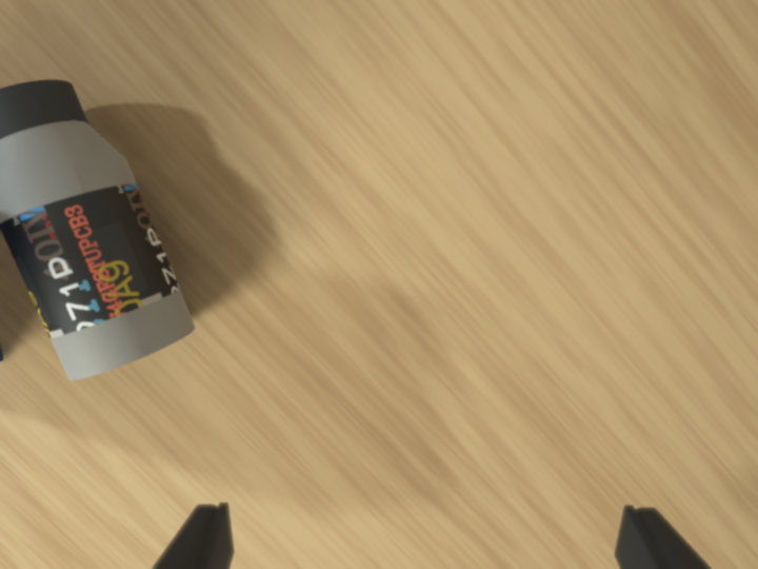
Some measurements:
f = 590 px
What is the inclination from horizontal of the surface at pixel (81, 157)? ~56°
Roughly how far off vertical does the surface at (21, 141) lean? ~62°
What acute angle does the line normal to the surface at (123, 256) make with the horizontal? ~39°
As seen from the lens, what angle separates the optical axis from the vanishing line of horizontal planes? ~79°
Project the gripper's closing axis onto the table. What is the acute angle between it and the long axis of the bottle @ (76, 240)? ~71°
